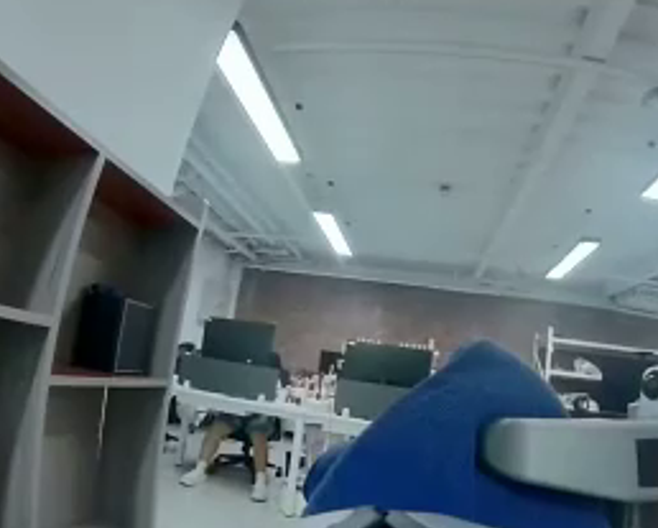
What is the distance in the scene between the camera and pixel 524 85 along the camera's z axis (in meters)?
2.207

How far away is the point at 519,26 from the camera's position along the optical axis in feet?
6.049

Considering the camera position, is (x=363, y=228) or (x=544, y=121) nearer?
(x=544, y=121)

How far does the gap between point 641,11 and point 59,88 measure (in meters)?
2.416

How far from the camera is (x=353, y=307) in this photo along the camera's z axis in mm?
5136

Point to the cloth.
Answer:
[429, 432]

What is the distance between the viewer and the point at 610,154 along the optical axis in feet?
8.193

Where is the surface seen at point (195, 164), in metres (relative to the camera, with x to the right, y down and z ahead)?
(-1.305, -0.985, 3.729)

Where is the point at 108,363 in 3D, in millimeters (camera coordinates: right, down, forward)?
(-344, 144, 548)

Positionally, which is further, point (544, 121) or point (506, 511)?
point (544, 121)

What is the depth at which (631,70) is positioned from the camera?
1665 mm

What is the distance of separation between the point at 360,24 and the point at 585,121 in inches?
64.01

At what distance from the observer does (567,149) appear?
2611 mm

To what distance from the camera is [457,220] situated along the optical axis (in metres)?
4.029

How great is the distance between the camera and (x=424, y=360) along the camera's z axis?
8.233 feet

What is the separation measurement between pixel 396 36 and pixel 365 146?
113.9 cm

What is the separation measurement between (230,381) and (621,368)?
4661 millimetres

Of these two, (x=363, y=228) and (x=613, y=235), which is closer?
(x=613, y=235)
